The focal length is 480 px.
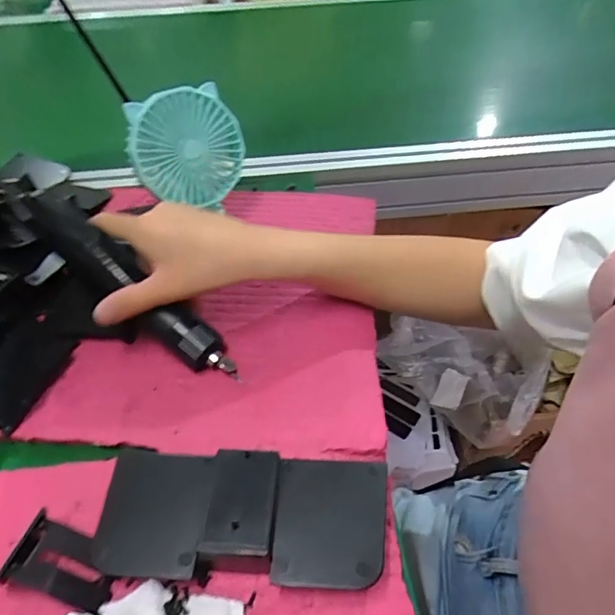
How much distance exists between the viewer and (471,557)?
40.8 centimetres

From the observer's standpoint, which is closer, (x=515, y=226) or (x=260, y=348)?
(x=260, y=348)

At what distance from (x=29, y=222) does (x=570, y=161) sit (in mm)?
589

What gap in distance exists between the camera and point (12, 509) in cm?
30.1

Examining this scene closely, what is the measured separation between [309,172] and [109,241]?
273mm

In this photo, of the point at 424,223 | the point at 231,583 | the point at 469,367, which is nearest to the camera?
the point at 231,583

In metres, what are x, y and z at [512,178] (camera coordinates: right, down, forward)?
(0.257, -0.161, 0.602)

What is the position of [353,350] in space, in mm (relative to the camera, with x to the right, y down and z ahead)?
(36, 34, 377)

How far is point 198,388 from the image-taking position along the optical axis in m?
0.358

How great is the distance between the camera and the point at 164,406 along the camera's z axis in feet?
1.148

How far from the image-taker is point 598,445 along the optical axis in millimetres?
254

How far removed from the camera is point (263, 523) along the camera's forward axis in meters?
0.264

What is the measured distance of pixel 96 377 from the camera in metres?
0.369

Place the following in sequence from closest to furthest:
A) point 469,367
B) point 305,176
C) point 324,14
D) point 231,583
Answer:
1. point 231,583
2. point 305,176
3. point 469,367
4. point 324,14

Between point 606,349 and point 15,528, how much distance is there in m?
0.356

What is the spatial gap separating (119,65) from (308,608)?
1.345m

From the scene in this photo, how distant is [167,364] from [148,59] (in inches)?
43.71

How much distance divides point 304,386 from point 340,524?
110mm

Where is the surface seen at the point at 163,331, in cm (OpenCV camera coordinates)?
(-10.8, 1.8, 36.2)

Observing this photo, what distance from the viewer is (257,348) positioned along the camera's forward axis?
38.0 centimetres

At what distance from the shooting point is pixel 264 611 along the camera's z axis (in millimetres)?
261

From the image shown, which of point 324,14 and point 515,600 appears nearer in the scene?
point 515,600

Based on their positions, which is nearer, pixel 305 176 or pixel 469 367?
pixel 305 176
